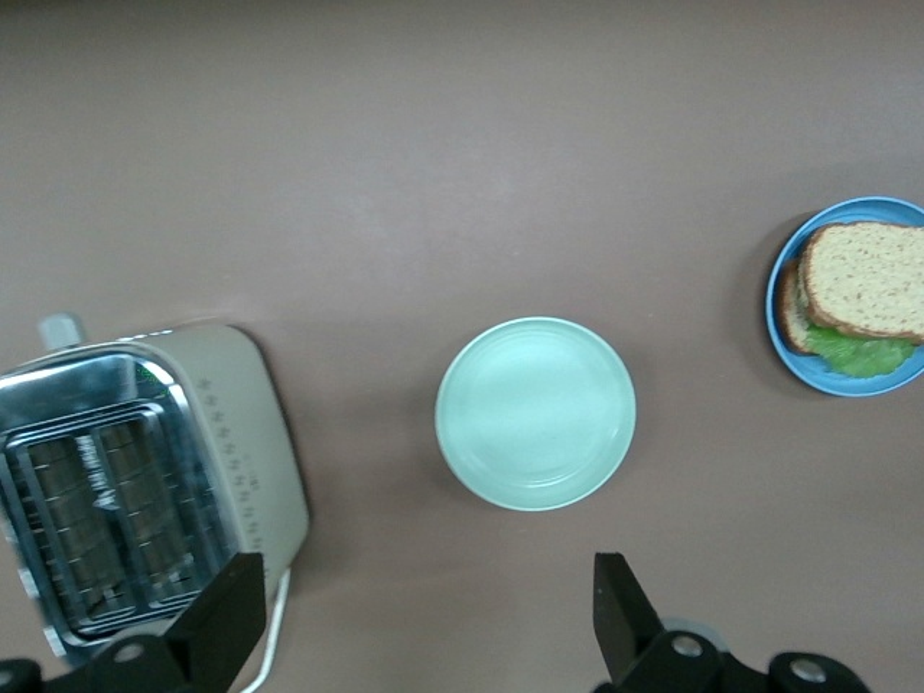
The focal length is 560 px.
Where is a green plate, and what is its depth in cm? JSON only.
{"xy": [537, 396], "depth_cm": 57.0}
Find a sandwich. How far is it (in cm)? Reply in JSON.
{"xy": [848, 299], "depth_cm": 52.3}
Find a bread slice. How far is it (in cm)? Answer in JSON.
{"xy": [861, 270], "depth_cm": 52.7}
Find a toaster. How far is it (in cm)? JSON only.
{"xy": [149, 468], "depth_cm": 40.9}
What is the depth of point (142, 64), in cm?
52.2
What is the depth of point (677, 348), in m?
0.573
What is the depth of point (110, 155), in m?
0.533
